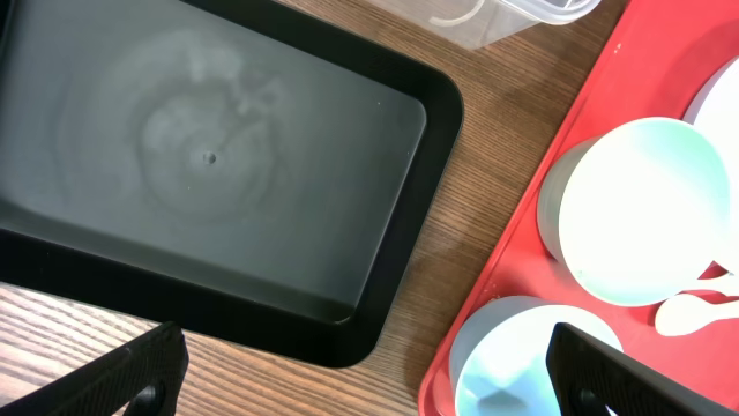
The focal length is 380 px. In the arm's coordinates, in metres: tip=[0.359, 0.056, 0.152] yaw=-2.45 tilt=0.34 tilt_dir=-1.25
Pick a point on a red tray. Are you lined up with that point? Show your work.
Red tray: at (673, 41)
Going straight down, the gripper lands at: (337, 225)
Error right in the picture: about 0.239 m
Error up in the picture: about 0.133 m
Picture right, in the arm's axes = (cos(yaw), sin(yaw)) = (cos(-2.45), sin(-2.45)) = (-0.770, -0.638)
Picture up, in the arm's axes = (-sin(yaw), cos(yaw)) = (0.638, -0.770)
Move = error right * picture right + error up * picture up = 0.239 * (-0.770, -0.638) + 0.133 * (0.638, -0.770) = (-0.099, -0.255) m
Goal = tip + move = (0.359, 0.056) + (-0.099, -0.255) = (0.260, -0.199) m
Distance to move = sqrt((-0.099)^2 + (-0.255)^2) = 0.274 m
Lined up (within 0.02 m)? 0.274 >= 0.02, so no
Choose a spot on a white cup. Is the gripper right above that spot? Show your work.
White cup: at (632, 209)
Going straight down, the gripper lands at: (337, 225)
Error right in the picture: about 0.218 m
Error up in the picture: about 0.012 m
Picture right, in the arm's axes = (cos(yaw), sin(yaw)) = (cos(-2.45), sin(-2.45)) = (-0.770, -0.638)
Picture up, in the arm's axes = (-sin(yaw), cos(yaw)) = (0.638, -0.770)
Move = error right * picture right + error up * picture up = 0.218 * (-0.770, -0.638) + 0.012 * (0.638, -0.770) = (-0.160, -0.148) m
Goal = tip + move = (0.359, 0.056) + (-0.160, -0.148) = (0.199, -0.092) m
Distance to move = sqrt((-0.160)^2 + (-0.148)^2) = 0.218 m
Lined up (within 0.02 m)? 0.218 >= 0.02, so no
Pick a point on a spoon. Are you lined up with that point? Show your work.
Spoon: at (686, 312)
Going straight down, the gripper lands at: (337, 225)
Error right in the picture: about 0.276 m
Error up in the picture: about -0.071 m
Picture right, in the arm's axes = (cos(yaw), sin(yaw)) = (cos(-2.45), sin(-2.45)) = (-0.770, -0.638)
Picture up, in the arm's axes = (-sin(yaw), cos(yaw)) = (0.638, -0.770)
Move = error right * picture right + error up * picture up = 0.276 * (-0.770, -0.638) + (-0.071) * (0.638, -0.770) = (-0.258, -0.121) m
Goal = tip + move = (0.359, 0.056) + (-0.258, -0.121) = (0.101, -0.065) m
Distance to move = sqrt((-0.258)^2 + (-0.121)^2) = 0.285 m
Lined up (within 0.02 m)? 0.285 >= 0.02, so no
